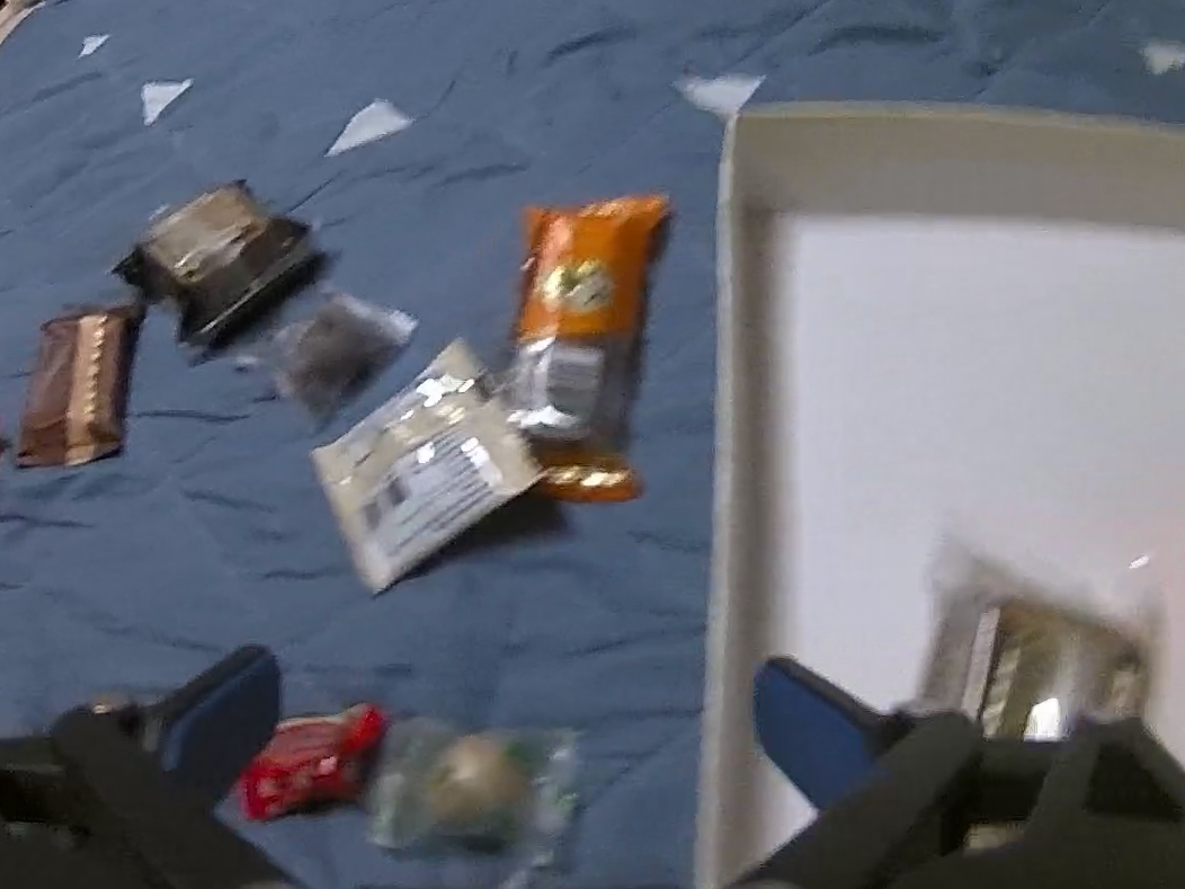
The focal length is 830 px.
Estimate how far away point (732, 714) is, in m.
0.199
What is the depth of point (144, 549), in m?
0.298
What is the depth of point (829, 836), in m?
0.065
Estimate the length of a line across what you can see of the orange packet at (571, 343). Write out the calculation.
Actual size ~ 4.4 cm
Opposite edges: (514, 337), (636, 350)
Apparent size = sqrt((636 - 514)**2 + (350 - 337)**2) = 123 px
